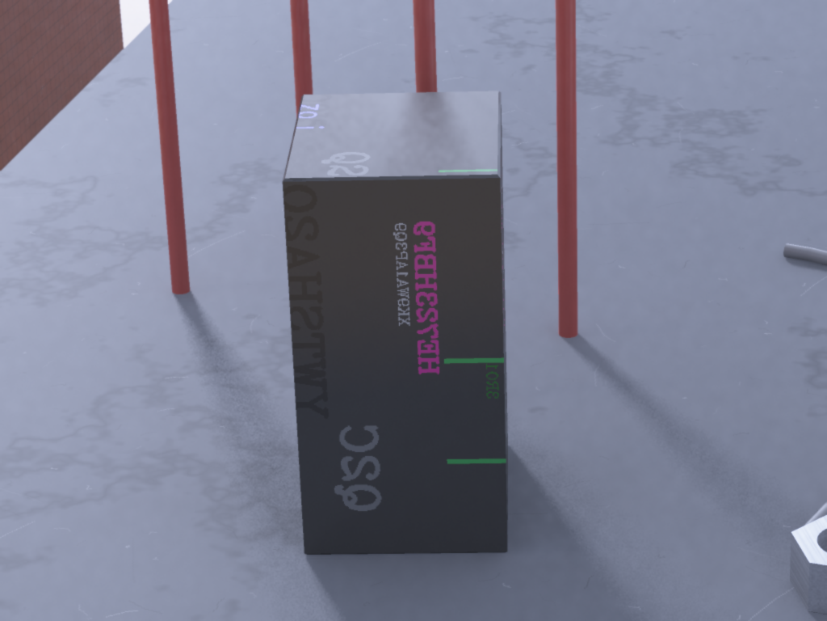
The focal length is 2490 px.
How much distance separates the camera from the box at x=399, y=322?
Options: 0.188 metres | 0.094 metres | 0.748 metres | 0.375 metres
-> 0.748 metres
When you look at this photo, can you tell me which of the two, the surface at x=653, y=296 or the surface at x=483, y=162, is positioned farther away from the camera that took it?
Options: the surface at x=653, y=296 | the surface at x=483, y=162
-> the surface at x=653, y=296
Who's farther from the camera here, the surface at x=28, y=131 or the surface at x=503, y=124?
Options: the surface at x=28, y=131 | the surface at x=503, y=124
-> the surface at x=28, y=131
